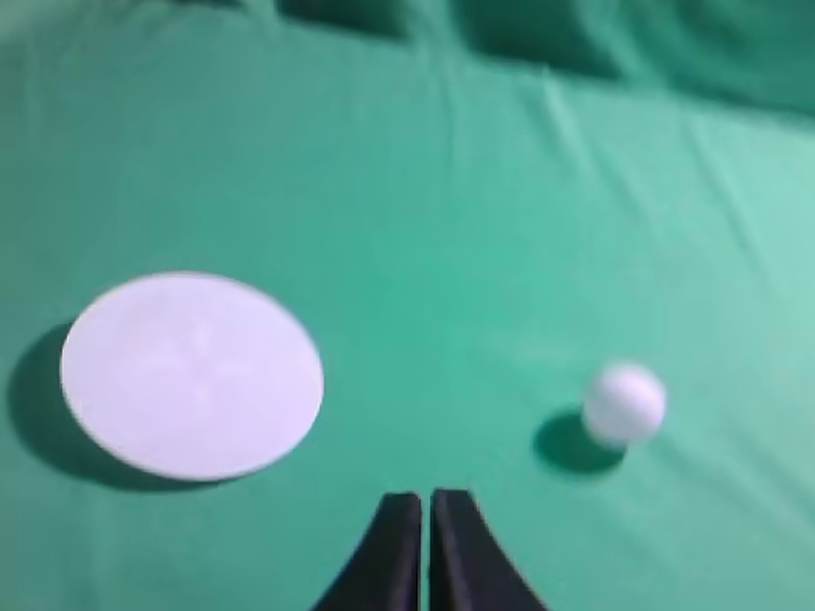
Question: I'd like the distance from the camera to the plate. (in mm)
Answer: 358

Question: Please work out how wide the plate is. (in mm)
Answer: 118

